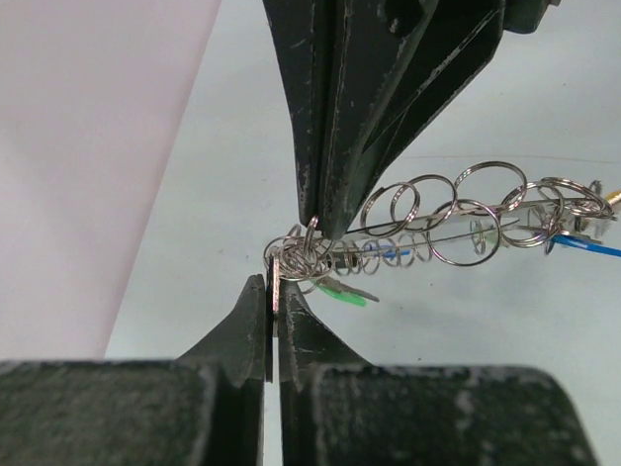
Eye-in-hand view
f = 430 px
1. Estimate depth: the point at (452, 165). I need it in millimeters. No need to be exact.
The depth is 426 millimetres.
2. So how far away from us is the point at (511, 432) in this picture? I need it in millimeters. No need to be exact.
Close to 32 millimetres.
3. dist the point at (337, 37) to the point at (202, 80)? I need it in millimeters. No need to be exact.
About 680 millimetres apart.
